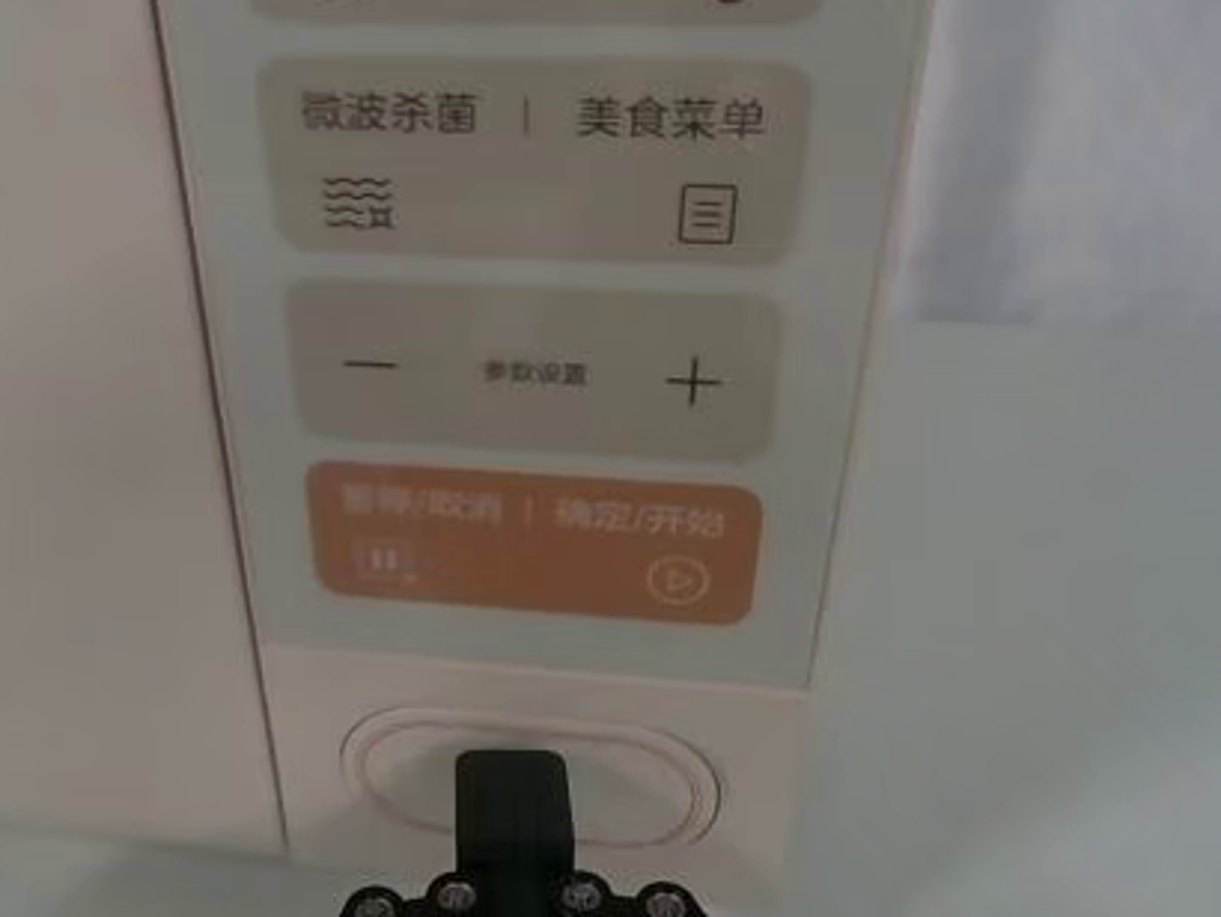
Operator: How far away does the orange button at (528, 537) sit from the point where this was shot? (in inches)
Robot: ~6.0 inches.
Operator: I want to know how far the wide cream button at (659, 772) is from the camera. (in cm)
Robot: ~17.4 centimeters.
